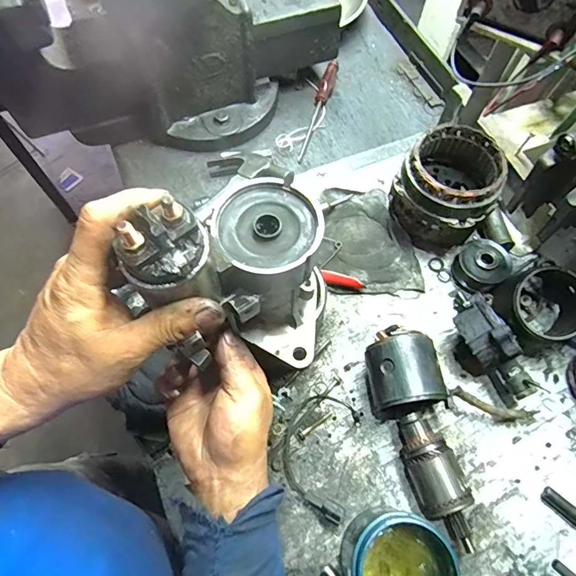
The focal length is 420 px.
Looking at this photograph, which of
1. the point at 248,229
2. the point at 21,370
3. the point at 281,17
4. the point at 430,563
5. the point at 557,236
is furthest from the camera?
the point at 281,17

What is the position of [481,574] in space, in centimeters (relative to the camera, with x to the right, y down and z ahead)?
(20.3, 29.9, 43.6)

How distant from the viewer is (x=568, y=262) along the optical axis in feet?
1.80

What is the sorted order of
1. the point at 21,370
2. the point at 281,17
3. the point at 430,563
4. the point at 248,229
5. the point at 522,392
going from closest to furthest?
the point at 21,370, the point at 248,229, the point at 430,563, the point at 522,392, the point at 281,17

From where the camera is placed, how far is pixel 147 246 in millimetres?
231

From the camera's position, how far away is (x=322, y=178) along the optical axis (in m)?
0.65

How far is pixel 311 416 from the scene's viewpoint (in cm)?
49.7

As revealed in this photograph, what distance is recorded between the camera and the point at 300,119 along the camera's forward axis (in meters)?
0.75

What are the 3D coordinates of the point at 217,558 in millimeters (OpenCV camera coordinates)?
(-51, 196, 305)

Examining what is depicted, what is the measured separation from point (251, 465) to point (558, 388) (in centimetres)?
41.2

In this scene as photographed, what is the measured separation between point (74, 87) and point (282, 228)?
0.47 meters

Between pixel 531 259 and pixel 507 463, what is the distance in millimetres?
283

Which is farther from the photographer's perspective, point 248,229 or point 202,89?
point 202,89

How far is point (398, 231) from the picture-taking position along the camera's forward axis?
58.7 cm

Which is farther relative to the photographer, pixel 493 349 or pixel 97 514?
pixel 493 349

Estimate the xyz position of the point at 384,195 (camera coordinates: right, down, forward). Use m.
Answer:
(0.147, -0.140, 0.627)

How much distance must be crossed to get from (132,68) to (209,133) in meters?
0.14

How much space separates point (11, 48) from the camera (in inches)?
19.31

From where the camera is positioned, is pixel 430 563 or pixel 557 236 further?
pixel 557 236

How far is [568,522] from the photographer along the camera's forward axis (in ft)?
1.49

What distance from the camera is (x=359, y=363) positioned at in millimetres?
529

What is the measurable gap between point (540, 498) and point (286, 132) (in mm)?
636

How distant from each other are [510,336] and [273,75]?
560 mm
